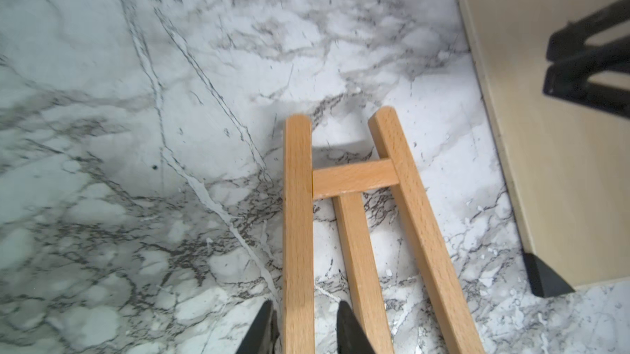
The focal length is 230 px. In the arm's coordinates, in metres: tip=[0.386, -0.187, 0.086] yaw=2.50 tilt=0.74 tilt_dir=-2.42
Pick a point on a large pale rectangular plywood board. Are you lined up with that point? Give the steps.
Large pale rectangular plywood board: pixel (563, 145)
Spot straight below the gripper: (288, 293)
Error right in the image ~ 0.276 m
Error up in the image ~ 0.112 m
Image right, in the arm's axes = (cos(yaw), sin(yaw)) = (cos(2.50), sin(2.50)) = (-0.801, 0.598)
Image up, in the arm's axes = (-sin(yaw), cos(yaw)) = (-0.598, -0.801)
Move = error right * image right + error up * image up = 0.276 * (-0.801, 0.598) + 0.112 * (-0.598, -0.801) = (-0.288, 0.075) m
Goal = tip + move = (0.386, -0.187) + (-0.288, 0.075) = (0.098, -0.112) m
Length of the move = sqrt((-0.288)**2 + 0.075**2) = 0.298 m
Lined up (within 0.02 m)? 0.298 >= 0.02, so no
